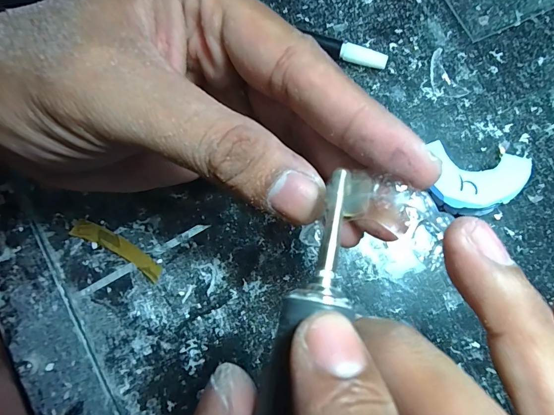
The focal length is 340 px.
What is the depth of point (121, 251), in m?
0.17
